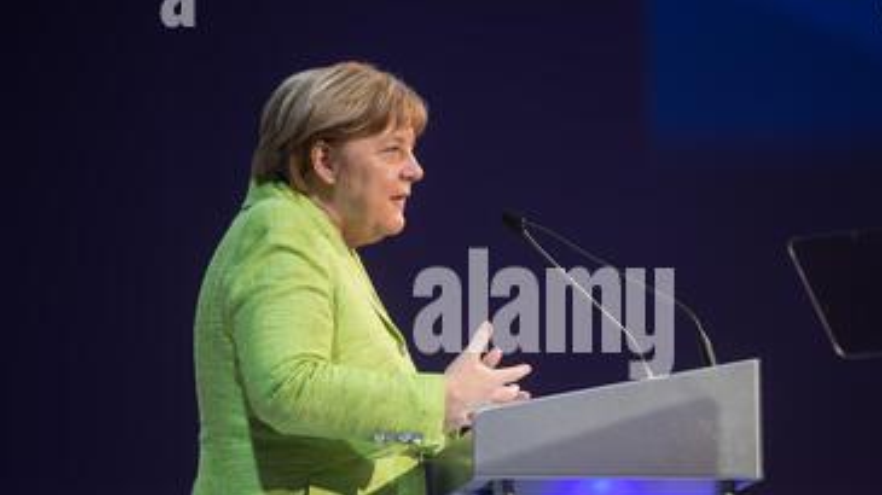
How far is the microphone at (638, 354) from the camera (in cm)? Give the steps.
Opposite edges: (507, 211), (657, 374)
Actual size across the view ≈ 36.0 cm
Size in the image = √((657 - 507)² + (374 - 211)²) = 222 px
Focal length ≈ 3480 px
Depth = focal length × actual size / size in the image = 3480 × 36.0 / 222 = 564.3 cm
